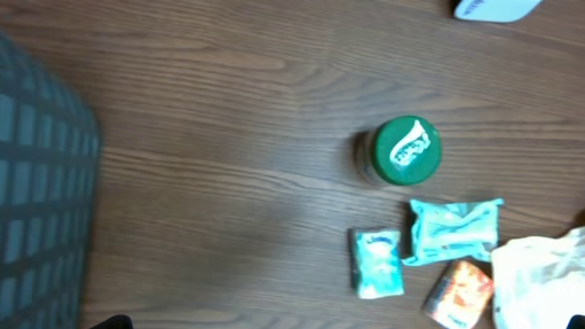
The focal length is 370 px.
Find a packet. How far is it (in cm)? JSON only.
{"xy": [456, 227], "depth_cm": 42.1}
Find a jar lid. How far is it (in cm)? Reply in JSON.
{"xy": [408, 143], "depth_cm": 34.5}
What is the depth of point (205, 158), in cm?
39.9
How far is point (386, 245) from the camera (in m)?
0.402
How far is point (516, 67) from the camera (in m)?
0.452
